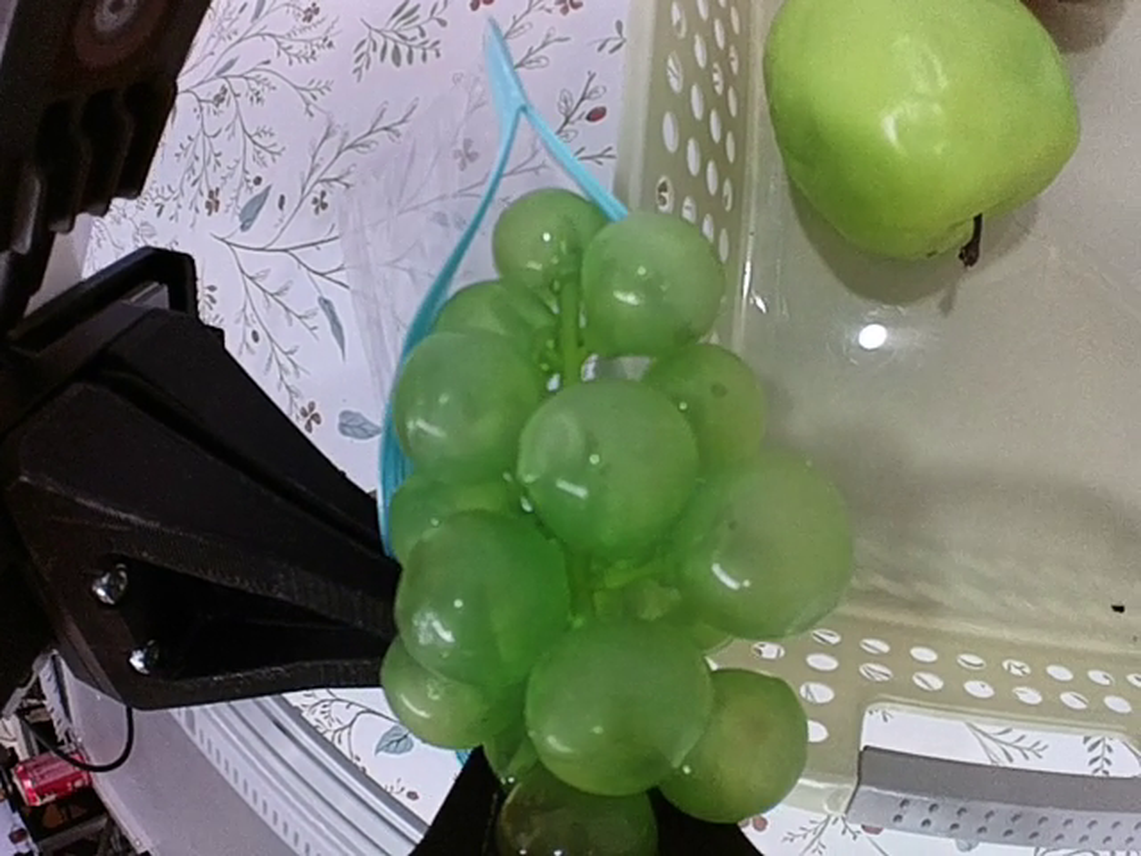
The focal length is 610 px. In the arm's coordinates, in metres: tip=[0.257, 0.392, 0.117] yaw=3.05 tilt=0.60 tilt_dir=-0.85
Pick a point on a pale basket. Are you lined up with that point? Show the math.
Pale basket: pixel (968, 402)
Spot straight below the gripper: (726, 570)
Error right in the picture ≈ 0.076 m
Error up in the picture ≈ 0.054 m
Picture right, in the arm's axes = (cos(yaw), sin(yaw)) = (cos(3.05), sin(3.05)) = (-0.996, 0.091)
Picture up, in the arm's axes = (-sin(yaw), cos(yaw)) = (-0.091, -0.996)
Move = error right × picture right + error up × picture up = 0.076 × (-0.996, 0.091) + 0.054 × (-0.091, -0.996) = (-0.081, -0.047) m
Goal = tip + move = (0.257, 0.392) + (-0.081, -0.047) = (0.176, 0.345) m
Length of the move = √((-0.081)² + (-0.047)²) = 0.094 m
Lined up (within 0.02 m)? 0.094 ≥ 0.02, so no
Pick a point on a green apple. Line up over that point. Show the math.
Green apple: pixel (924, 115)
Spot straight below the gripper: (726, 570)
Error right in the picture ≈ 0.060 m
Error up in the picture ≈ 0.110 m
Picture right, in the arm's axes = (cos(yaw), sin(yaw)) = (cos(3.05), sin(3.05)) = (-0.996, 0.091)
Picture up, in the arm's axes = (-sin(yaw), cos(yaw)) = (-0.091, -0.996)
Move = error right × picture right + error up × picture up = 0.060 × (-0.996, 0.091) + 0.110 × (-0.091, -0.996) = (-0.070, -0.104) m
Goal = tip + move = (0.257, 0.392) + (-0.070, -0.104) = (0.187, 0.288) m
Length of the move = √((-0.070)² + (-0.104)²) = 0.125 m
Lined up to begin with (within 0.02 m)? 0.125 ≥ 0.02, so no
